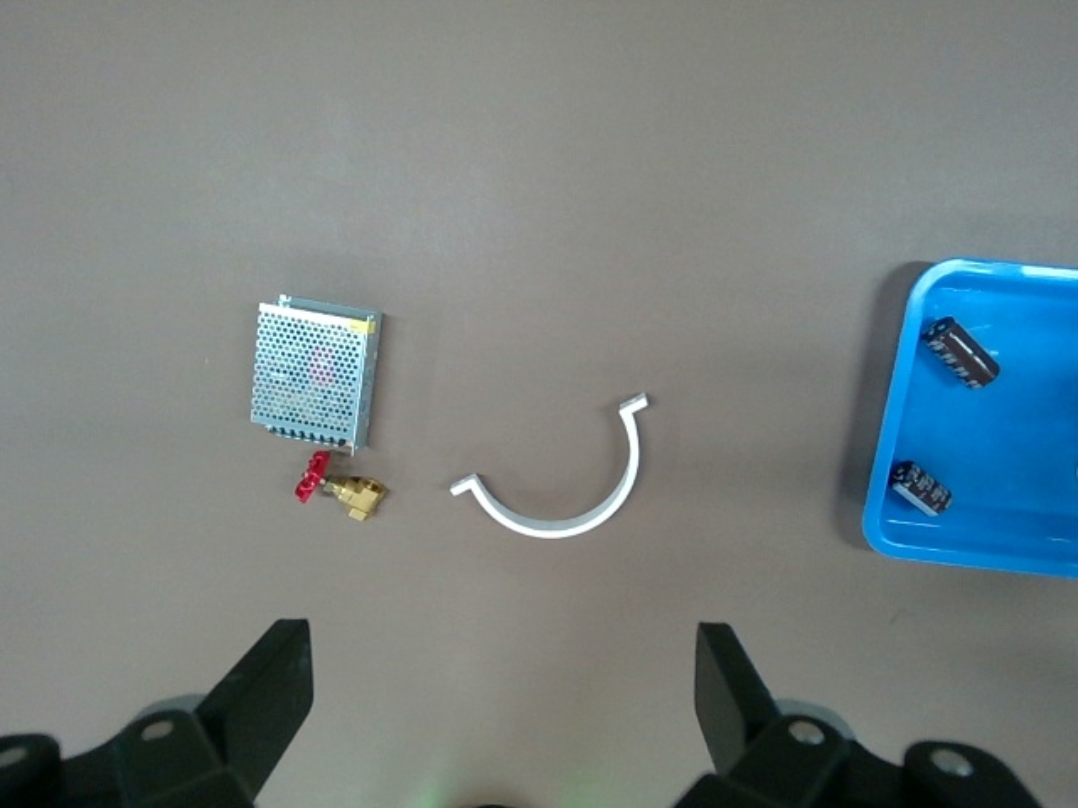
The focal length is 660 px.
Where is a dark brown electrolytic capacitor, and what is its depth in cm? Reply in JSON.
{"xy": [949, 340], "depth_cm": 54.2}
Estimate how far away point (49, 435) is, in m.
0.650
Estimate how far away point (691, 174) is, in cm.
55.6
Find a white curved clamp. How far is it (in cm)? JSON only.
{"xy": [544, 529], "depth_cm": 61.3}
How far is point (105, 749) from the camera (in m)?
0.106
